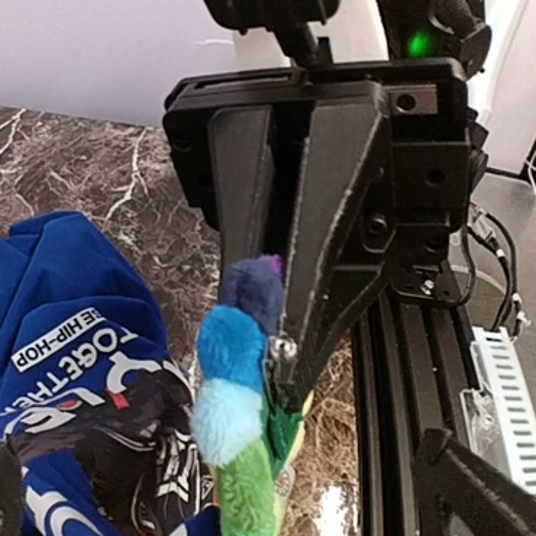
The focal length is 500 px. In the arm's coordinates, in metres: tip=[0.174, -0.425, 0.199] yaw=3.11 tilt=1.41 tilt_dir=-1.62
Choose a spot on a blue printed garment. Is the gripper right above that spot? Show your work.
Blue printed garment: at (42, 331)
Spot straight below the gripper: (209, 477)
Offset right in the picture ≈ -0.084 m
Offset up in the picture ≈ 0.142 m
Picture right, in the arm's axes = (cos(yaw), sin(yaw)) = (cos(3.11), sin(3.11)) = (-1.000, 0.032)
Picture up, in the arm's axes = (-sin(yaw), cos(yaw)) = (-0.032, -1.000)
Move = offset right × picture right + offset up × picture up = -0.084 × (-1.000, 0.032) + 0.142 × (-0.032, -1.000) = (0.079, -0.145) m
New position = tip + move = (0.174, -0.425) + (0.079, -0.145) = (0.253, -0.570) m
Distance to move = √(0.079² + (-0.145)²) = 0.165 m
Lined up (within 0.02 m)? 0.165 ≥ 0.02, so no
